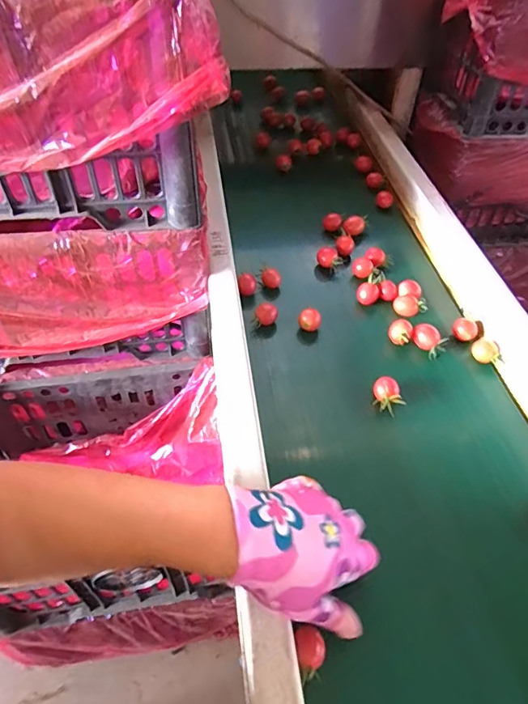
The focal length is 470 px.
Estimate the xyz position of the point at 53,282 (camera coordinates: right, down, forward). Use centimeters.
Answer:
(-25.0, -8.2, 56.1)

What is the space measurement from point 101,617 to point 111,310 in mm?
418

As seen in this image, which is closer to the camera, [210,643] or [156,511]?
[156,511]

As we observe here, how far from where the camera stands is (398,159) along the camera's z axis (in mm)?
830

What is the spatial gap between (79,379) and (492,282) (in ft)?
1.896

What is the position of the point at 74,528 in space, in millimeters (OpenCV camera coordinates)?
(-121, 113, 303)

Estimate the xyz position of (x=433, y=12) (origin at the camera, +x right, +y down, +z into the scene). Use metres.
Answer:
(0.310, -0.621, 0.867)

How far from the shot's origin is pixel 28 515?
301 millimetres

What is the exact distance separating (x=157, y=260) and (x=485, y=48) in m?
0.583

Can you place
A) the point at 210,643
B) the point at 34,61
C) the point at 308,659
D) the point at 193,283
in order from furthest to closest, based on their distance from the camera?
the point at 210,643, the point at 193,283, the point at 34,61, the point at 308,659

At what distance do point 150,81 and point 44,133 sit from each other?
0.351 feet

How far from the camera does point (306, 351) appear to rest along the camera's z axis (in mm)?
616

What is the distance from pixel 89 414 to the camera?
2.386ft

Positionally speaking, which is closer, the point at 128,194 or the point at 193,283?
the point at 128,194

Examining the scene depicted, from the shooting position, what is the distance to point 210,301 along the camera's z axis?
24.01 inches

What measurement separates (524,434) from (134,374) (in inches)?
19.66

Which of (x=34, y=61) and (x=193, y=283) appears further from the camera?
(x=193, y=283)

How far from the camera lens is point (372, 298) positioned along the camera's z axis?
0.641 m

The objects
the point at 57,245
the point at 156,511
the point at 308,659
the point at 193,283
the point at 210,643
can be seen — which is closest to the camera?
the point at 156,511

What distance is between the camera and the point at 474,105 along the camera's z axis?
747 millimetres

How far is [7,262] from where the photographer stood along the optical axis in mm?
512

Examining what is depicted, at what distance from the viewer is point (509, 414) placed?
0.548 metres

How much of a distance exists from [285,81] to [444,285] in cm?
72.5
